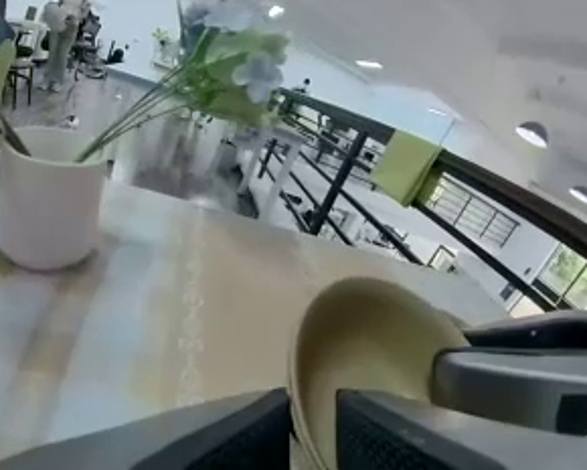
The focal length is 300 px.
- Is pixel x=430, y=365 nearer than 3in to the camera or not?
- No.
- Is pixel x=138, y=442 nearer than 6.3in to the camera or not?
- Yes.
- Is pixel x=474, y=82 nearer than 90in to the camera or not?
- No.
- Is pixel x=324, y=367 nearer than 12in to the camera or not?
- Yes.
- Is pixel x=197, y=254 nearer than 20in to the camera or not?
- Yes.
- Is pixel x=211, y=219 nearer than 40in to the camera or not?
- Yes.
